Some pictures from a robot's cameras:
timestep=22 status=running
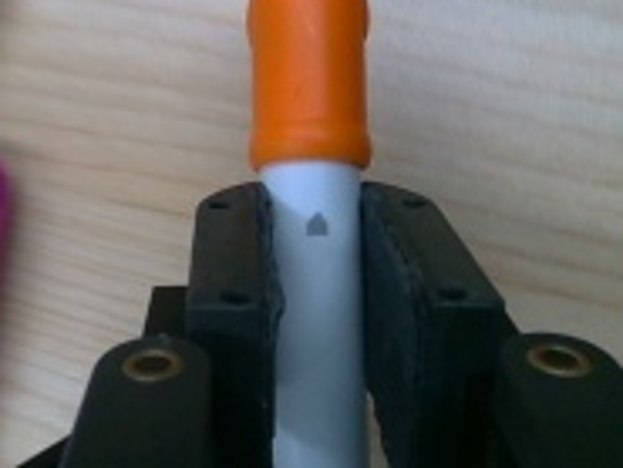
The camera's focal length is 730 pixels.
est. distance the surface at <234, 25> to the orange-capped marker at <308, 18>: 2.1 inches
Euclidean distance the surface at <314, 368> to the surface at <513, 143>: 2.7 inches
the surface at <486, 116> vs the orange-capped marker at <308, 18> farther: the surface at <486, 116>
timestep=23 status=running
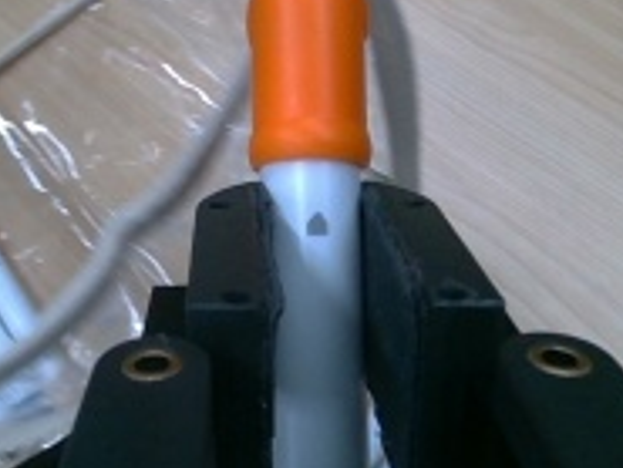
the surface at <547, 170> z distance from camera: 13.9 inches
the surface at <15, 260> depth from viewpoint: 13.7 inches
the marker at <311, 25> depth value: 4.5 inches
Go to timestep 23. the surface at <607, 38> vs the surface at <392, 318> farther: the surface at <607, 38>
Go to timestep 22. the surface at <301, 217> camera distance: 3.7 inches
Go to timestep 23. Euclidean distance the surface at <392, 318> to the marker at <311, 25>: 2.1 inches
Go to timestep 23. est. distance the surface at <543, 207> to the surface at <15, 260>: 10.0 inches
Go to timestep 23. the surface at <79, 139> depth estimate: 14.8 inches
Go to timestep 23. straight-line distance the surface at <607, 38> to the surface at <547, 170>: 3.3 inches
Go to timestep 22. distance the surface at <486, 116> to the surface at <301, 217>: 2.4 inches
